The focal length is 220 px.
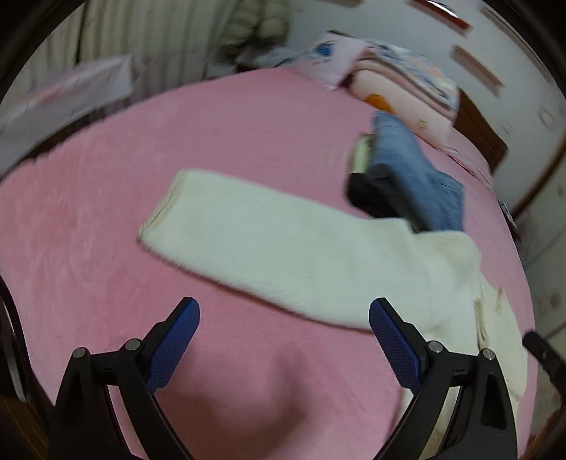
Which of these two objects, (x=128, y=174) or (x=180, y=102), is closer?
(x=128, y=174)

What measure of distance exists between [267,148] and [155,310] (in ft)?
1.18

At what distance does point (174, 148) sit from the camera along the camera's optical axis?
35.9cm

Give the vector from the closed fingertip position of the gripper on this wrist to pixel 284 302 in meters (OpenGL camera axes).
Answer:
(0.003, -0.037, -0.111)

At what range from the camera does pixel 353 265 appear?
11.28 inches

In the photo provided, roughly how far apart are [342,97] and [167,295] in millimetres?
1110

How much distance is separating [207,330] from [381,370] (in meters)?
0.21

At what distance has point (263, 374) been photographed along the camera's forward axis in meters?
0.19

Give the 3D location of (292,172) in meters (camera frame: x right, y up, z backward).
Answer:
(0.019, 0.124, -0.392)

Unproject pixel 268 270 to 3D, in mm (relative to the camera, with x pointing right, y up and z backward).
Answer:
(-16, -36, -256)

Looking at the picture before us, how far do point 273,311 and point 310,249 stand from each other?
0.324 feet

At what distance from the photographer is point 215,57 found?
4.143ft

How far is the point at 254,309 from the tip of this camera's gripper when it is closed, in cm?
11.5

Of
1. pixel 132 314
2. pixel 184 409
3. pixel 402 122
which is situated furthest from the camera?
pixel 402 122

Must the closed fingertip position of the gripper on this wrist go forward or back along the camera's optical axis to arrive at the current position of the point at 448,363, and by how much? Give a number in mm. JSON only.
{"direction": "back", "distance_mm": 79}

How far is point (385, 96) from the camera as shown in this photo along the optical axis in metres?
0.91

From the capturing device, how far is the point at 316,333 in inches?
9.07

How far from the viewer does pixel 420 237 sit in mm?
351

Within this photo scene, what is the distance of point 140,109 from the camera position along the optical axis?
429 millimetres

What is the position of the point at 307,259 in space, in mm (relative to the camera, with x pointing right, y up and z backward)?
(33, -25, -279)

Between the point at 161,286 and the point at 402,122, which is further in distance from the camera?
the point at 402,122

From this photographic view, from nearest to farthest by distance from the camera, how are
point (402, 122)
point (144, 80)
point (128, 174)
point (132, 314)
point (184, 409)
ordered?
point (184, 409) → point (132, 314) → point (128, 174) → point (402, 122) → point (144, 80)

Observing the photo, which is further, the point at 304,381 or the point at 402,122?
the point at 402,122

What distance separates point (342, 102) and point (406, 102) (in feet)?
1.42

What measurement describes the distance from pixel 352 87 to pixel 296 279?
4.056ft

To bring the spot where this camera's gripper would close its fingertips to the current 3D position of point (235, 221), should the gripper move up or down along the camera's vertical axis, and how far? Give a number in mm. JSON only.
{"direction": "up", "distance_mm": 59}

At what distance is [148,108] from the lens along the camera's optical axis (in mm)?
437
